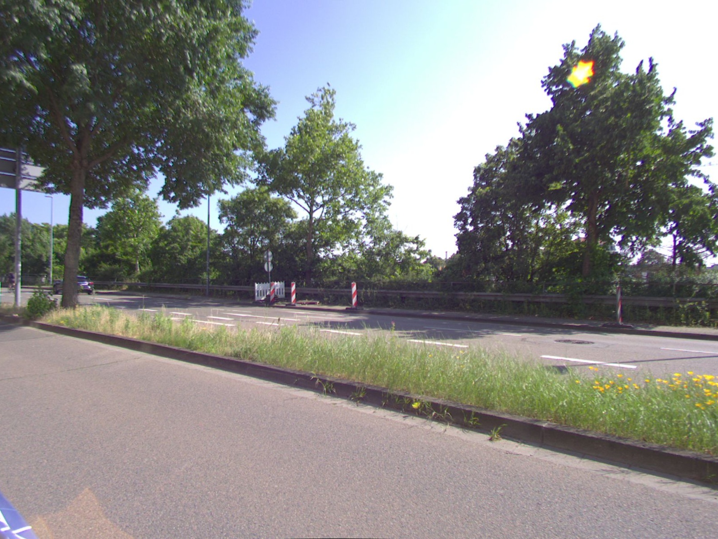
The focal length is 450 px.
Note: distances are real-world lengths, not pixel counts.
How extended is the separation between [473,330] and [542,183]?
6677mm

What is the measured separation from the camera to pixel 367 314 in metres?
19.6

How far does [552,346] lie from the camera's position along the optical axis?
33.6 feet

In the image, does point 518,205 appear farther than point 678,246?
Yes

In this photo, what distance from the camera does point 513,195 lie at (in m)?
17.0

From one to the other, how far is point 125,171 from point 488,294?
52.2 feet

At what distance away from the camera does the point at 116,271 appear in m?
44.6

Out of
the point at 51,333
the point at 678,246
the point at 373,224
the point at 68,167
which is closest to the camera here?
the point at 51,333

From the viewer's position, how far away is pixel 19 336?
1096 centimetres

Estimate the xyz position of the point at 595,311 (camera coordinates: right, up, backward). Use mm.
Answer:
(8334, -1426, -16168)

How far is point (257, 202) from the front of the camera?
103ft

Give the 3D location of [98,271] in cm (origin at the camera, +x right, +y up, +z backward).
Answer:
(-2705, -20, -4538)

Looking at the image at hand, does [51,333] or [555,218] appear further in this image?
[555,218]

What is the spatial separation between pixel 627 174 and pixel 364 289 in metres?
12.4

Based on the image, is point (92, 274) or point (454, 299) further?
point (92, 274)

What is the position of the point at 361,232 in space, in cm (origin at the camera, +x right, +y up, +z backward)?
(15, 234, -2910)

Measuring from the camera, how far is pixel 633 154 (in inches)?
582

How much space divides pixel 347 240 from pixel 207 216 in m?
10.4

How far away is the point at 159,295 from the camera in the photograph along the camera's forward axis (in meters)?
36.5

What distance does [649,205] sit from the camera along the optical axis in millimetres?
15138

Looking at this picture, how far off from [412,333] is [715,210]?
11.6 metres

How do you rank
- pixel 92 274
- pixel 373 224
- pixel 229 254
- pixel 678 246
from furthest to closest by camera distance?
pixel 92 274 > pixel 229 254 > pixel 373 224 > pixel 678 246

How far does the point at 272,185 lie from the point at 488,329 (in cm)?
1545
